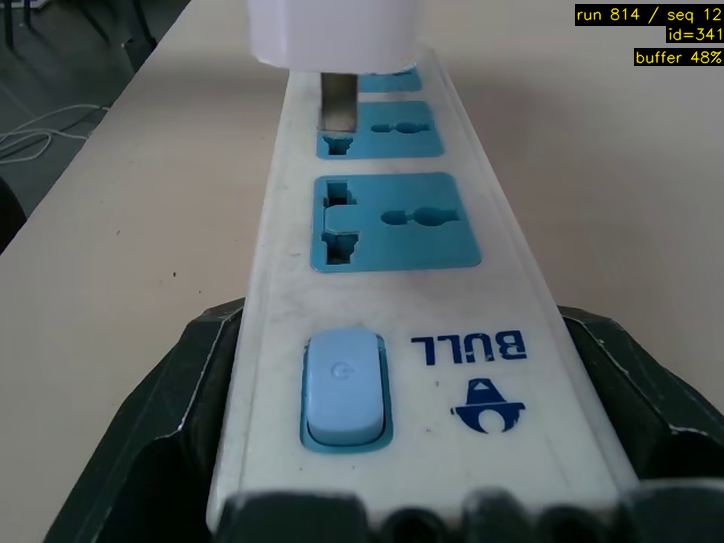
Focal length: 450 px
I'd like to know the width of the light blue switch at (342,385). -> roughly 1.1 centimeters
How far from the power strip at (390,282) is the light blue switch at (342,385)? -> The distance is about 2.1 centimeters.
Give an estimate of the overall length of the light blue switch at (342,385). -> That's around 1.7 centimeters.
